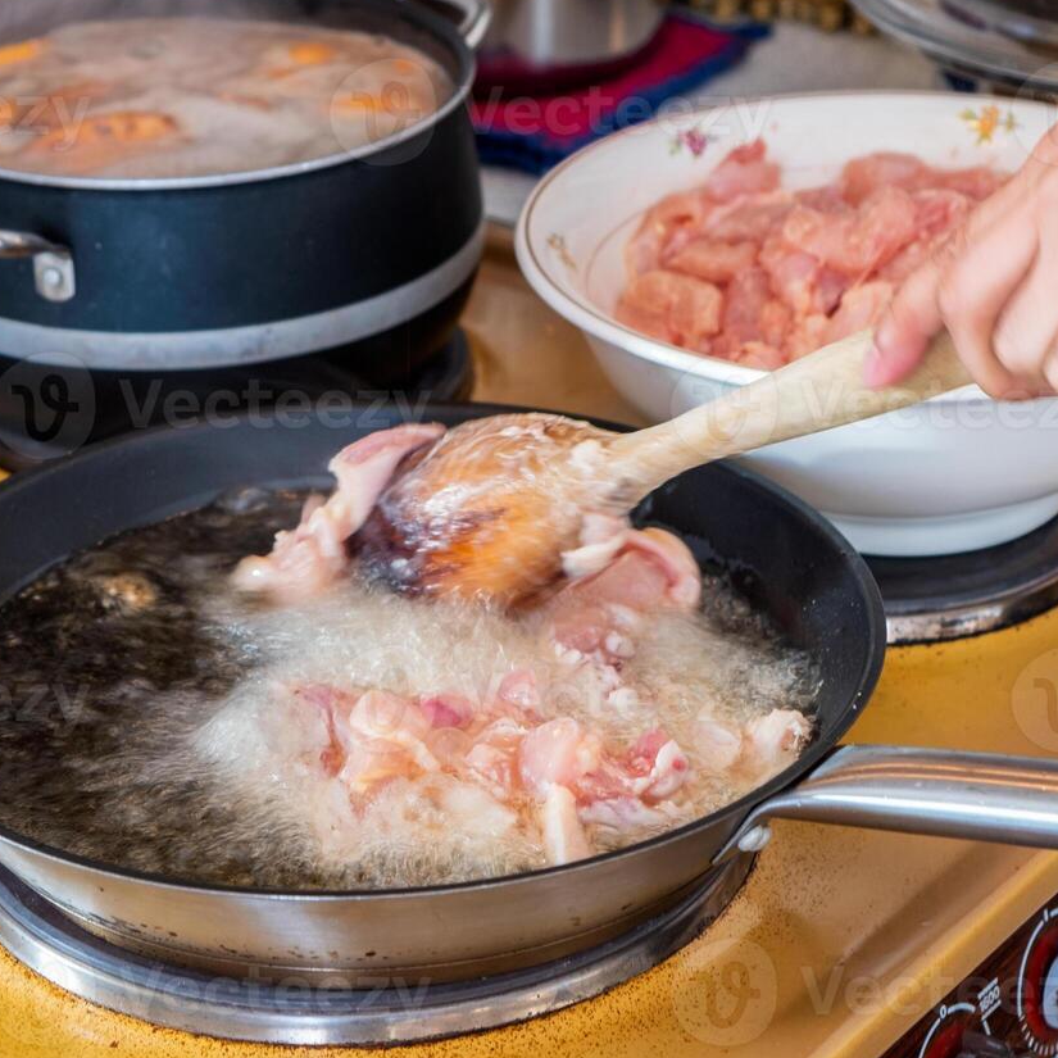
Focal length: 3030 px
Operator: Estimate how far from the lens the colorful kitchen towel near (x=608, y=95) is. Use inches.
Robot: Close to 51.4in.
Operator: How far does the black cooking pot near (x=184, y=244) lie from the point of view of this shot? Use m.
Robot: It's 0.994m away.
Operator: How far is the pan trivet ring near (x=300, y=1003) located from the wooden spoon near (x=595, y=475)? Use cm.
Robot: Roughly 19.5cm.
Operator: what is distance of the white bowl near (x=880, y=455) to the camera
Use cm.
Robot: 95.7cm, roughly.
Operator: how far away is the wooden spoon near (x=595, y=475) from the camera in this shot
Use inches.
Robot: About 36.7in.
